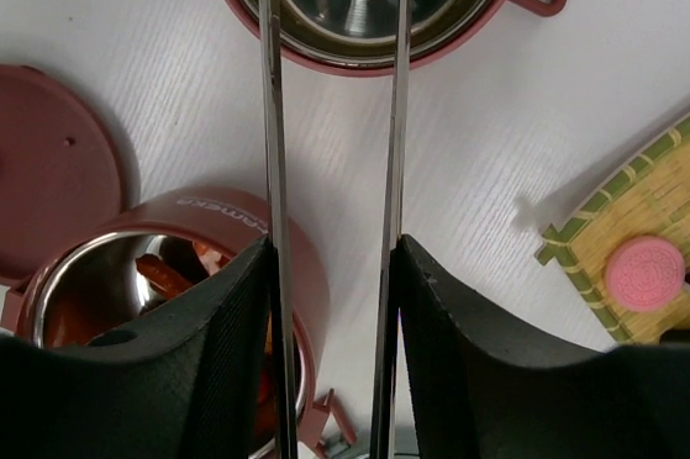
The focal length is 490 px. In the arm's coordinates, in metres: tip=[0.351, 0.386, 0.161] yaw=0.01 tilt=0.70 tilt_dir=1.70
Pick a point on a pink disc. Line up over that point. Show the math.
Pink disc: pixel (646, 270)
Spot straight below the gripper: (359, 165)
Error right in the image ~ 0.164 m
Error up in the image ~ -0.054 m
Image right, in the arm's axes = (cos(yaw), sin(yaw)) = (cos(0.01), sin(0.01)) = (1.000, 0.010)
Image up, in the arm's axes = (-sin(yaw), cos(yaw)) = (-0.010, 1.000)
Move = error right * image right + error up * image up = 0.164 * (1.000, 0.010) + (-0.054) * (-0.010, 1.000) = (0.165, -0.052) m
Goal = tip + move = (0.351, 0.386) + (0.165, -0.052) = (0.516, 0.334) m
Length of the move = sqrt(0.165**2 + (-0.052)**2) = 0.173 m
Lined up before moving (within 0.02 m)? 0.173 >= 0.02, so no
